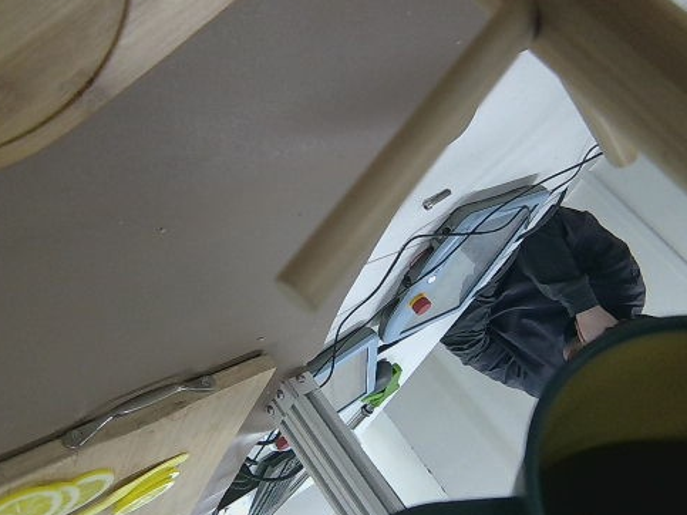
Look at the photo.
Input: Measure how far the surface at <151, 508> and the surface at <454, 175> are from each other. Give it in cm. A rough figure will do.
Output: About 50 cm.
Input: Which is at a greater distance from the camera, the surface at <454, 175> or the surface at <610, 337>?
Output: The surface at <454, 175>.
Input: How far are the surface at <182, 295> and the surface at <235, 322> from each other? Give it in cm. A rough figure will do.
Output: About 8 cm.
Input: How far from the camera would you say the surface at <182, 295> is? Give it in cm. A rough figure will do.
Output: About 40 cm.
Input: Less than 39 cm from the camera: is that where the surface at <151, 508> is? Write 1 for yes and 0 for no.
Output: 0
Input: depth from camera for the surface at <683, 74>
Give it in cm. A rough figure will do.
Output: About 12 cm.
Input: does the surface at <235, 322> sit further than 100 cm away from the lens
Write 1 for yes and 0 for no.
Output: 0
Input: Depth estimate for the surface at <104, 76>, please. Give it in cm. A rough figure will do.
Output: About 24 cm.
